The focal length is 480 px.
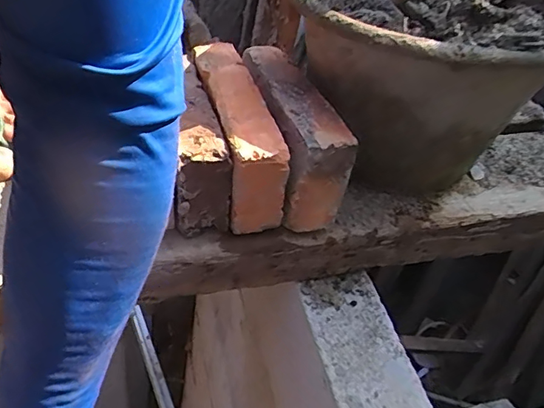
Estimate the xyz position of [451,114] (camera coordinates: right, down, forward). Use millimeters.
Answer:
(137, -71, 397)

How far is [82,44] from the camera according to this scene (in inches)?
6.53

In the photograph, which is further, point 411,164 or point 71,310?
point 411,164

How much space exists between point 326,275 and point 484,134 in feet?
0.596

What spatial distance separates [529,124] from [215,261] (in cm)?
43.8

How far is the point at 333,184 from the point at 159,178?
0.188 meters

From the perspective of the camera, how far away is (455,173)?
0.472 metres

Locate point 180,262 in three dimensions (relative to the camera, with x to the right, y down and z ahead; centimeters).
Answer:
(-7.5, 4.7, 38.9)

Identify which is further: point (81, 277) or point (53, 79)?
point (81, 277)

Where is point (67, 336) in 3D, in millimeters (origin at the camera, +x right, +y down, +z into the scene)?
(-102, 66, 236)

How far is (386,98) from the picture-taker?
1.286 ft

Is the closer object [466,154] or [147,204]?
[147,204]

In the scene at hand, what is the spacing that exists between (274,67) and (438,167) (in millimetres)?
172

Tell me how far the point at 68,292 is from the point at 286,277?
252 millimetres

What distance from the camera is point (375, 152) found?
1.464 ft

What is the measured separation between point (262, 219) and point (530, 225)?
0.284 meters

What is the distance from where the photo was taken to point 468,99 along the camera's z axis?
0.379 meters

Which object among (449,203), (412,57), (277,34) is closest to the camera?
(412,57)

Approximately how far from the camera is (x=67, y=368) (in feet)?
0.807

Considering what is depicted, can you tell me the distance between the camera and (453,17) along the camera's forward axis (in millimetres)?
444

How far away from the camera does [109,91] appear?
185mm

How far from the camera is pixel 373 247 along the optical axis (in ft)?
1.512

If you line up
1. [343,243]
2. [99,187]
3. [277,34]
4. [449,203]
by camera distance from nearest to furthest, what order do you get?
[99,187] → [343,243] → [449,203] → [277,34]
